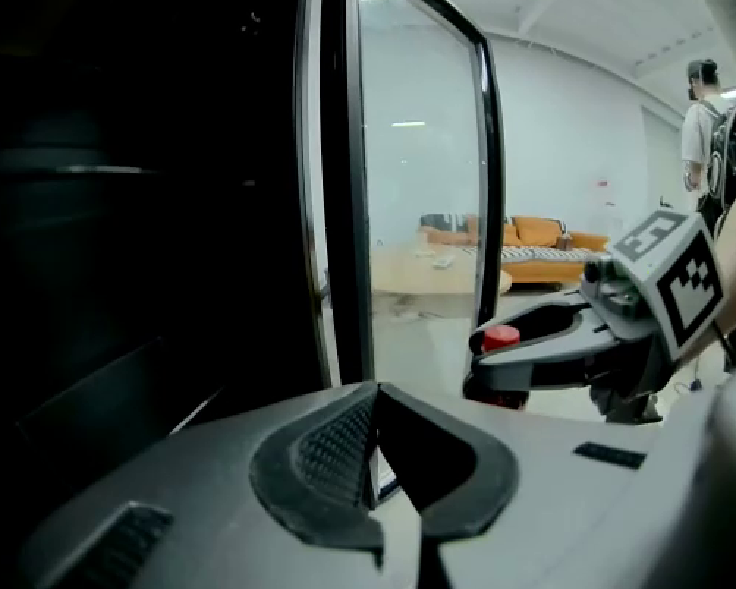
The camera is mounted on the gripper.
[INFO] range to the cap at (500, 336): 149 mm
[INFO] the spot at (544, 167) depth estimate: 1734 mm
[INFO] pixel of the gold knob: Not in this picture
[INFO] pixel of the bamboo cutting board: No bamboo cutting board in view
